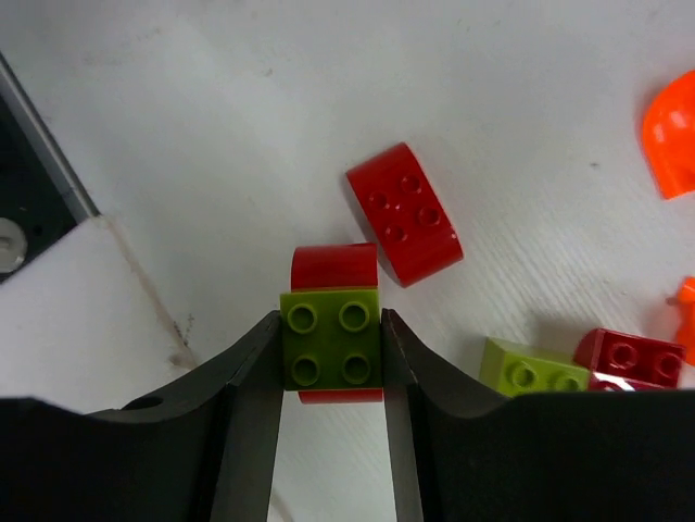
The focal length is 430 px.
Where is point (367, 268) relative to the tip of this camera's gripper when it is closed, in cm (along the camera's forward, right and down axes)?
(0.7, 1.2, -1.8)

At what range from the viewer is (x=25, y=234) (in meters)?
0.22

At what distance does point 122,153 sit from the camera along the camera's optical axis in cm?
22.5

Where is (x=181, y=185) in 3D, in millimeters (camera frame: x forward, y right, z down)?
(221, -87, -41)

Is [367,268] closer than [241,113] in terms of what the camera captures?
Yes

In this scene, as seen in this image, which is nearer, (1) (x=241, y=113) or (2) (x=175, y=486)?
(2) (x=175, y=486)

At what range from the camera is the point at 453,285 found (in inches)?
8.00

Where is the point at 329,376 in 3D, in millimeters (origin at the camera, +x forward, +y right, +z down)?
(137, -6, 36)

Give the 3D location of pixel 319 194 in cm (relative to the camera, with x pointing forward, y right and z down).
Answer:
(21.2, -1.5, -3.4)

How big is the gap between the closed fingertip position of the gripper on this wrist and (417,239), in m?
0.06

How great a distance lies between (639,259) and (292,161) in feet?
0.55

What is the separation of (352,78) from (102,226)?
0.15 meters

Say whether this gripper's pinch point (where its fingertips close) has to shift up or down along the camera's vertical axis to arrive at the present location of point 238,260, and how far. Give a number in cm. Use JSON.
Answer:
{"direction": "up", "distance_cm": 2.1}

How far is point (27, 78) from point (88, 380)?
0.17 m

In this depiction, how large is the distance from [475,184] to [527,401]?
0.595 ft

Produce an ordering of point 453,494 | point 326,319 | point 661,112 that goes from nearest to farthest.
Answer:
point 453,494, point 326,319, point 661,112

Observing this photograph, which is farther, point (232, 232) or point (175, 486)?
point (232, 232)

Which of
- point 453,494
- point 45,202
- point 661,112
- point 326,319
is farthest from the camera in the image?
point 45,202

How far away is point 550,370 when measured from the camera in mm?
160

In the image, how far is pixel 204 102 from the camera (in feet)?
0.72

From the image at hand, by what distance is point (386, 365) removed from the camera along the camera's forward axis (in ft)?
0.41

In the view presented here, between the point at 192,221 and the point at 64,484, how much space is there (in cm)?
19.4

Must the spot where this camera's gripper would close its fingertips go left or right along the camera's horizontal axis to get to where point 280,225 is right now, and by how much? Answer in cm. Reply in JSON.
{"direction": "left", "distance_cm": 2.9}

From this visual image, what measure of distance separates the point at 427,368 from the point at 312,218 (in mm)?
133

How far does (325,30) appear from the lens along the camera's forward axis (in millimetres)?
213

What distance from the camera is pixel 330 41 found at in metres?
0.21

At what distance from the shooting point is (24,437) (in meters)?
0.03
